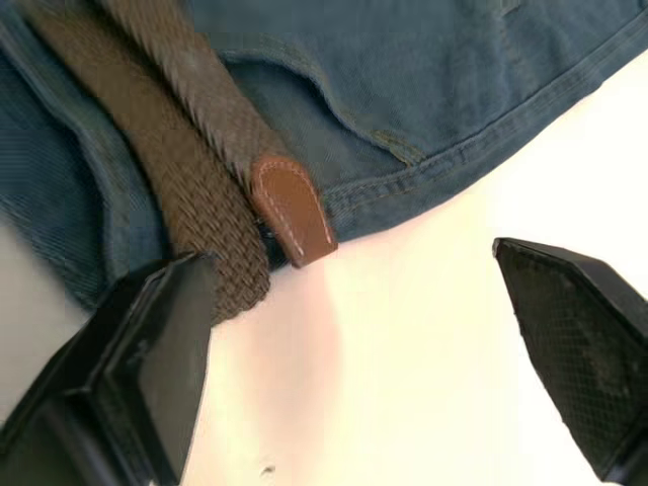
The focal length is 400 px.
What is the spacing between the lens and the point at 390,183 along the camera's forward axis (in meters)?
0.170

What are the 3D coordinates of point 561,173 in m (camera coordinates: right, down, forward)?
(0.138, -0.037, 0.231)

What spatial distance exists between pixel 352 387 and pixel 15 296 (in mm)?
108

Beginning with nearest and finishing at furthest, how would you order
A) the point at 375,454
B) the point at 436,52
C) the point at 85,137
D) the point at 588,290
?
the point at 588,290 < the point at 85,137 < the point at 375,454 < the point at 436,52

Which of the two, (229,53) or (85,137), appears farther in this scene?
(229,53)

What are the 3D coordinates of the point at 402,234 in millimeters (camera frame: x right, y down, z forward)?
(33, -2, 171)

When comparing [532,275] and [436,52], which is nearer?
[532,275]

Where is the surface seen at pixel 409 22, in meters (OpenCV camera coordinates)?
(0.044, -0.112, 0.208)

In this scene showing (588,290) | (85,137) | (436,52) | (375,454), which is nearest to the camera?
(588,290)

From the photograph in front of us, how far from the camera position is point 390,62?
19.3 centimetres

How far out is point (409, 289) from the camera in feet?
0.540

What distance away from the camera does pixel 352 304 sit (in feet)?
0.499

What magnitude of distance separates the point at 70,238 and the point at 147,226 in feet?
0.072

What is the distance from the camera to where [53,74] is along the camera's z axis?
0.120 metres

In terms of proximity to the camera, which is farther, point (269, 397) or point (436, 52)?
point (436, 52)

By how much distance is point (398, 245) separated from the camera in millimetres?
169

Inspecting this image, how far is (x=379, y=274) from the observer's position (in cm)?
16.0

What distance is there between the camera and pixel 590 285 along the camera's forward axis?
0.220 feet

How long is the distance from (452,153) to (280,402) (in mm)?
136

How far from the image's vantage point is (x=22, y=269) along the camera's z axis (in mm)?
110

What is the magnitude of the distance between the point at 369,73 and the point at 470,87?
0.063m

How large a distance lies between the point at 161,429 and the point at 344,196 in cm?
10.9

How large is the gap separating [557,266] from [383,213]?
94 millimetres
